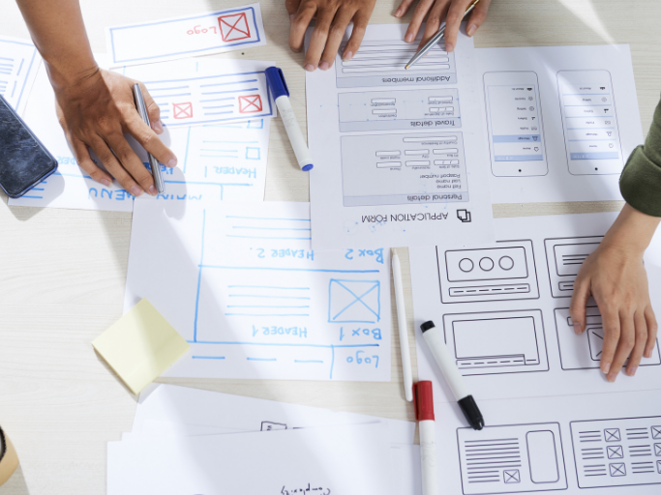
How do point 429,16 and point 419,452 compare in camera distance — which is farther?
point 429,16

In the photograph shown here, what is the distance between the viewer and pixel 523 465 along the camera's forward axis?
0.69m

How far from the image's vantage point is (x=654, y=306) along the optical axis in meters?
0.76

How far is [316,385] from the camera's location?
716 millimetres

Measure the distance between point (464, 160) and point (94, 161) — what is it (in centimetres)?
54

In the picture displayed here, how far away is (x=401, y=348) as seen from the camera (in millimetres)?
730

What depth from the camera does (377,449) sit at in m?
0.69

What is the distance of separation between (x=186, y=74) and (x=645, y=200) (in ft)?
2.22

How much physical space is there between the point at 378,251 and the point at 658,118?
0.40 meters

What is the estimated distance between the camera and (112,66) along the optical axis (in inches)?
33.2

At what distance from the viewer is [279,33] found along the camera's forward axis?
0.88 meters

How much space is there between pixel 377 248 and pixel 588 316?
300 mm

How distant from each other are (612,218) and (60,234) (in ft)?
2.57

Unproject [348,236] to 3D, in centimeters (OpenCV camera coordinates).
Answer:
(3, -2, 78)

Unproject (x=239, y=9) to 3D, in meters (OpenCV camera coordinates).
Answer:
(-0.15, -0.38, 0.89)

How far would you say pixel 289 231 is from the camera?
775 millimetres

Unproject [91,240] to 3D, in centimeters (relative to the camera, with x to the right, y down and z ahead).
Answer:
(-33, -1, 77)

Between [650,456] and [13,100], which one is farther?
[13,100]

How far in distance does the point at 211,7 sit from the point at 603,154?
0.65m

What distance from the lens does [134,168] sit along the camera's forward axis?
781 millimetres
